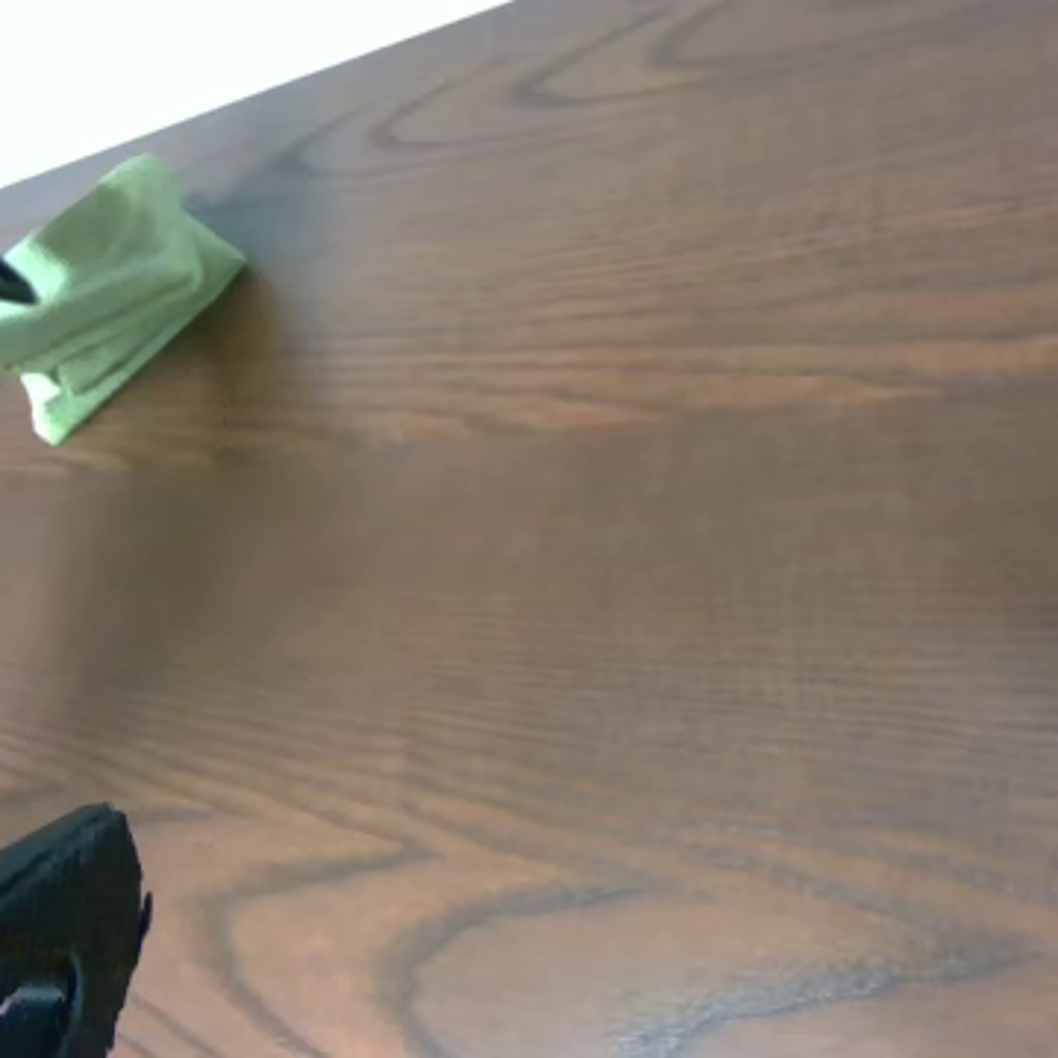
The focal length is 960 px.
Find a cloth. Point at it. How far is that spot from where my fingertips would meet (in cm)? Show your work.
Where the fingertips would meet: pixel (580, 875), depth ≈ 9.5 cm
Cloth: pixel (124, 263), depth ≈ 56.4 cm
Forward = object depth - fingertip depth = 56.4 - 9.5 = 46.9 cm
Right of the fingertips ≈ -27.2 cm
Down from the fingertips ≈ -19.1 cm
Distance = √(forward² + right² + down²) = √(46.9² + (-27.2)² + (-19.1)²) = 57.5 cm
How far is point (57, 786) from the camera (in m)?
0.455
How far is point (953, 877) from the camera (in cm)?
26.1
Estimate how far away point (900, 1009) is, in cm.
25.2
